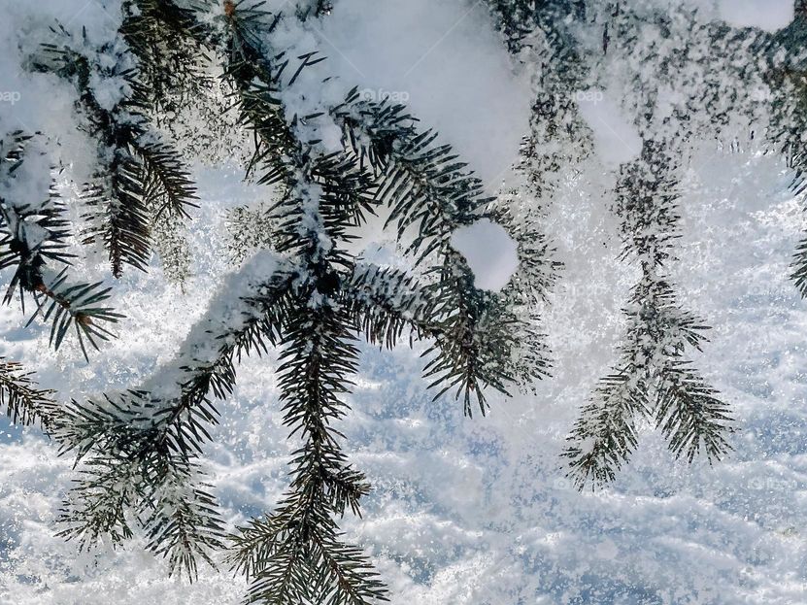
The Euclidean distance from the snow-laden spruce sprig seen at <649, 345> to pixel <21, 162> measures 16.4 in.
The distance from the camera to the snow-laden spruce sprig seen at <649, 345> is 22.5 in.
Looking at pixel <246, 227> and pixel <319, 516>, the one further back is pixel <246, 227>.
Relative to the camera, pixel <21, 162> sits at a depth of 16.1 in.
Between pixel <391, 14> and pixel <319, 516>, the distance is 12.2 in.
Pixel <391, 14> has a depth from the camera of 19.8 in.
